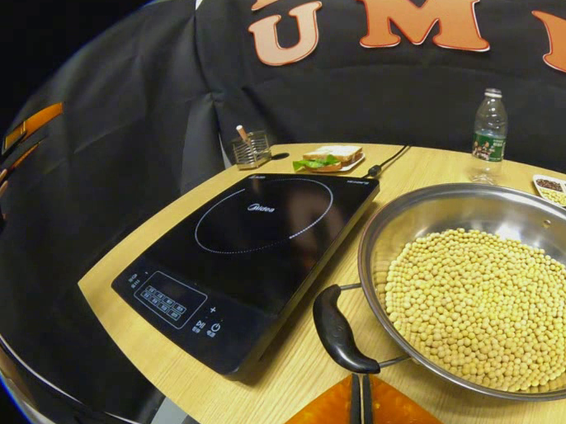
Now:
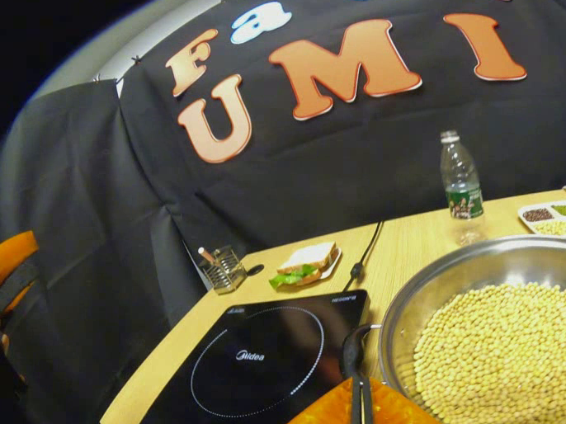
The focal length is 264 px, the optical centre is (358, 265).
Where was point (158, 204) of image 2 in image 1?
[204, 91]
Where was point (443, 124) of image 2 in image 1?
[494, 85]
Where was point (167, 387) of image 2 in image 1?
[170, 230]
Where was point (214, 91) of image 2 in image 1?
[292, 11]
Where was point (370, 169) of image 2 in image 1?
[415, 100]
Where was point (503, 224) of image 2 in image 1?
[516, 180]
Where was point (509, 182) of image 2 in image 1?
[535, 154]
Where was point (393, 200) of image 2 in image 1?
[425, 133]
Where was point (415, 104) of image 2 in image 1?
[476, 63]
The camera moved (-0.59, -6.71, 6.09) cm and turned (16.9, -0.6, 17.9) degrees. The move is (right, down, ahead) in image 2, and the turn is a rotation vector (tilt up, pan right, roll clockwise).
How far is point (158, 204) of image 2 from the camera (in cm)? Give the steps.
Match in image 1: (204, 91)
Lens distortion: too large to triangulate
Depth by eye ≈ 73.4 cm
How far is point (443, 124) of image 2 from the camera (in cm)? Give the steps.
Match in image 1: (494, 85)
Lens distortion: too large to triangulate
Depth by eye ≈ 57.6 cm
